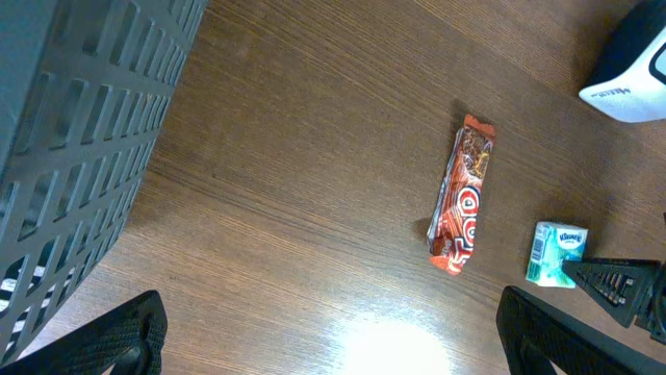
1. Depth estimate for the point at [133, 257], please. [millimeters] Number only.
345
2. How far off is the point at [135, 240] from whoever took this picture? [millimeters] Number only.
342
3. From the camera, how far is the point at [216, 159]? [millimeters] Number only.
342
4. How far from the camera would you say the point at [218, 119] is? [millimeters] Number only.
335
5. Depth reading at the point at [224, 220]? [millimeters] Number only.
354
6. How far is the point at [218, 119] from the point at [133, 257]? [millimeters] Number only.
167
7. Distance of the point at [366, 117] from the lens? [millimeters] Number only.
361
